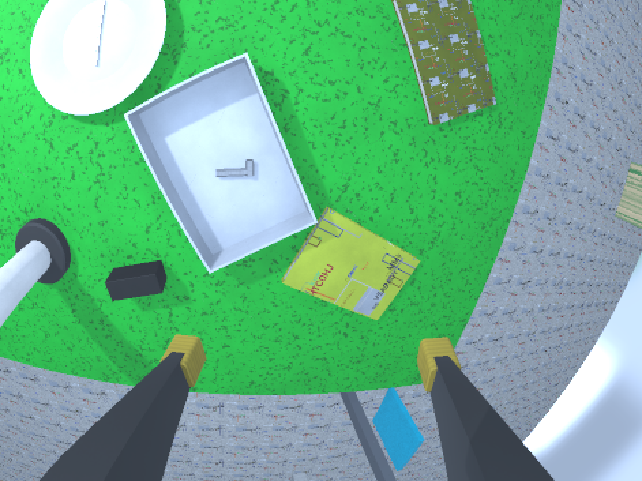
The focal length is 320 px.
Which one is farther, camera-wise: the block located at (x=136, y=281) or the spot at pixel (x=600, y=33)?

spot at pixel (x=600, y=33)

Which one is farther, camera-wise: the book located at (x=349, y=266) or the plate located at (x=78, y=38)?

book

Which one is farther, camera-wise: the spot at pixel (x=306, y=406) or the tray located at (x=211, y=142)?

spot at pixel (x=306, y=406)

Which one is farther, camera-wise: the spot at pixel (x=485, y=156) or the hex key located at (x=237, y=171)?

spot at pixel (x=485, y=156)

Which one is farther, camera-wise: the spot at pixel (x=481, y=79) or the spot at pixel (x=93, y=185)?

spot at pixel (x=481, y=79)

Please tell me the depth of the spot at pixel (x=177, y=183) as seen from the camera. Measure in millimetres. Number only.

349

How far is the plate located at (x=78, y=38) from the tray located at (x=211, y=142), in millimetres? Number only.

219

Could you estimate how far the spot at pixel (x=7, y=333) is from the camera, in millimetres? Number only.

351

